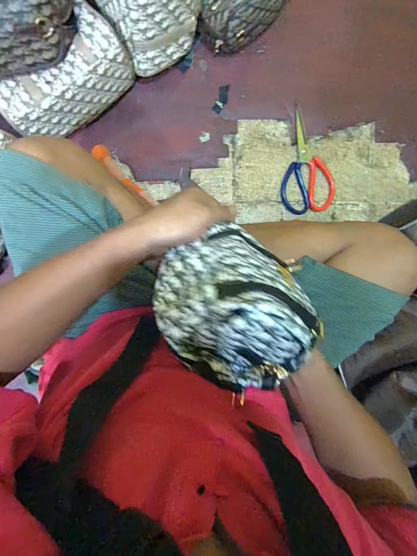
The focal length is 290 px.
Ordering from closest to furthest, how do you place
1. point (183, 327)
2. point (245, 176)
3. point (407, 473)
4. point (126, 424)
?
point (126, 424) < point (183, 327) < point (407, 473) < point (245, 176)

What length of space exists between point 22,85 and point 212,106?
13.26 inches

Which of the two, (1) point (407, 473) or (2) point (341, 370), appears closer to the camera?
(1) point (407, 473)

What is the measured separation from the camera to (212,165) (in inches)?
23.87

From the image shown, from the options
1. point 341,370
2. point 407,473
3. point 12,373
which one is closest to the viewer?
point 12,373

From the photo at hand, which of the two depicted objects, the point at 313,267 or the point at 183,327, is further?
the point at 313,267

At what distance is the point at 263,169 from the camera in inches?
24.53

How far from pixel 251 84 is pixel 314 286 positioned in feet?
1.492

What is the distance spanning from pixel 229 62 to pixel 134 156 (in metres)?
0.272

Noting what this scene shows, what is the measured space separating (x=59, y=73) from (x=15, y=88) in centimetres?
7.1

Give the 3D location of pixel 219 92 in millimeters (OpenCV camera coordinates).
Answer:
(23, -381, 595)

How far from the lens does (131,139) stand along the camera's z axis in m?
0.594

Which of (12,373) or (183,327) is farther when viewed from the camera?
(12,373)

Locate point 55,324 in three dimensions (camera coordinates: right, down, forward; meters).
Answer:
(-0.163, 0.049, 0.310)

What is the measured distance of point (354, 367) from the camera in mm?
567

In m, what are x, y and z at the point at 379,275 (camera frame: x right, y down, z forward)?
(0.261, -0.004, 0.442)

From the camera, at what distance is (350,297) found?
44.3 centimetres

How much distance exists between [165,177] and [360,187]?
43.6 centimetres

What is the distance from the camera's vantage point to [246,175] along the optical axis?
62.0 centimetres

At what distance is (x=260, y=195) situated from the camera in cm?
62.8

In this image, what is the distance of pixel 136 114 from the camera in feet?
1.937

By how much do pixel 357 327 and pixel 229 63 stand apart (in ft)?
1.854

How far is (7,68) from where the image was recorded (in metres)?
0.444
